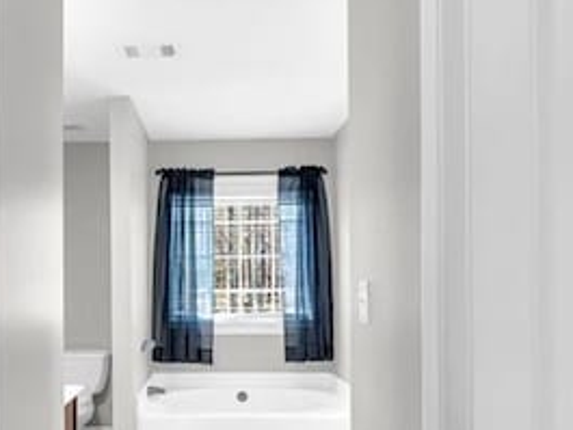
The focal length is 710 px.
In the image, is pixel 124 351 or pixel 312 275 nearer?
pixel 124 351

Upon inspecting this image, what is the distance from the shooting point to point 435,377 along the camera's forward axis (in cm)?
146

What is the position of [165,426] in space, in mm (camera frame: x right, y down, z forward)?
(-792, 1385, 4445)

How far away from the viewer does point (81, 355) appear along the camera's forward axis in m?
5.28

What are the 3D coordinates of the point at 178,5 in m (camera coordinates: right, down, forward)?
(-0.48, -0.91, 3.13)

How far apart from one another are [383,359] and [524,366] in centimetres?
112

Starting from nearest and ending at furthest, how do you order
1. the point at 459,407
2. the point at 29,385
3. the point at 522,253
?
the point at 522,253 → the point at 459,407 → the point at 29,385

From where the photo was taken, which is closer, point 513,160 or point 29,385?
point 513,160

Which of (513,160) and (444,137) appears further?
(444,137)

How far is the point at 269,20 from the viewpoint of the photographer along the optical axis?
335cm

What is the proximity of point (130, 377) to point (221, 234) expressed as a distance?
183 centimetres

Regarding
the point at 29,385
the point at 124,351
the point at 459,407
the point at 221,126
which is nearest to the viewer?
the point at 459,407

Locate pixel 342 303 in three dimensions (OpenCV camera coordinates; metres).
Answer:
(0.42, 0.71, 5.65)

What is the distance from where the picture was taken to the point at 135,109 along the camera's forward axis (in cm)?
471

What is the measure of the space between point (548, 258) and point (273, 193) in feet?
17.0

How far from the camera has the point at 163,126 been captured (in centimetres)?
526

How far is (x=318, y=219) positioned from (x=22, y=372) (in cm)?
422

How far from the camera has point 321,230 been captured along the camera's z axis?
19.0 feet

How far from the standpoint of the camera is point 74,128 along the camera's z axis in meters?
5.24

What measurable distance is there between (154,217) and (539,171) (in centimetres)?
508

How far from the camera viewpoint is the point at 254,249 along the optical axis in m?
5.94

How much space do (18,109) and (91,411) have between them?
4.23 meters

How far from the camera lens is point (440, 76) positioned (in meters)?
1.50
